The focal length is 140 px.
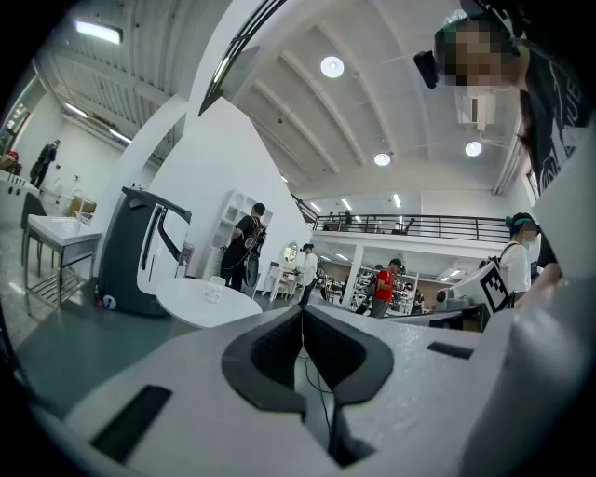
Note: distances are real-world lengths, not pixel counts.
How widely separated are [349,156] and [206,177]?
6.154m

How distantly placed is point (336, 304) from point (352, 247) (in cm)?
236.2

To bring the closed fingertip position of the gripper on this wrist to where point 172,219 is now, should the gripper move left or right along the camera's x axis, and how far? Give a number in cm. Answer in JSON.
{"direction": "left", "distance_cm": 114.7}

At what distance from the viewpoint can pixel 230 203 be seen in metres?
2.436

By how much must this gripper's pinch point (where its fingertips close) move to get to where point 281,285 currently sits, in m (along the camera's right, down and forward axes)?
(-0.484, 1.204, 3.361)

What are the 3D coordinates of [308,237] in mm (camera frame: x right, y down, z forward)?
(267, 19, 4455)

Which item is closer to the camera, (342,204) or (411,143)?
(411,143)

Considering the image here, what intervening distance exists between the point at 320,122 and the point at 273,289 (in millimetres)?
6279

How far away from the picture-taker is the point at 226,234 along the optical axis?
2.441 metres

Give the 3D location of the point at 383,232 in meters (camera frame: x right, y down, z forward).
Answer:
(3.157, -0.155, 4.918)

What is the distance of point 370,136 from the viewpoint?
4.658 metres

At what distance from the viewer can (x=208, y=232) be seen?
237.9cm

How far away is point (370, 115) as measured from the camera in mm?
3841

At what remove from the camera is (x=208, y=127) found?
2101 mm

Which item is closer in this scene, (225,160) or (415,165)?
(225,160)

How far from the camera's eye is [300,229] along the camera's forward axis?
4.128m

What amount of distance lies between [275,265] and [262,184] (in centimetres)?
197.2

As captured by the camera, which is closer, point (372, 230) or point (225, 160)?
point (225, 160)

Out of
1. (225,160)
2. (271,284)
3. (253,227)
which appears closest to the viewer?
(253,227)

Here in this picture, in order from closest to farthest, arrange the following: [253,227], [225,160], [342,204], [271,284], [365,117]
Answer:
1. [253,227]
2. [225,160]
3. [271,284]
4. [365,117]
5. [342,204]

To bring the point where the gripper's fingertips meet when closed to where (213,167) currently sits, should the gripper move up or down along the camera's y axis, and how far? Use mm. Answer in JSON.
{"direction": "up", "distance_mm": 1409}

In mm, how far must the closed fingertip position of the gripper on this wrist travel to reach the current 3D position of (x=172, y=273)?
1595

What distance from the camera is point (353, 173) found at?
6366 mm

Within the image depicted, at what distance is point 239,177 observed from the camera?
8.961 ft

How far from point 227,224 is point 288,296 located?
2.590 m

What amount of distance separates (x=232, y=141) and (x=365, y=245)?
5.110 m

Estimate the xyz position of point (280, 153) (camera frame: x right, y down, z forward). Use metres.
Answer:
(-0.996, -4.250, 6.532)
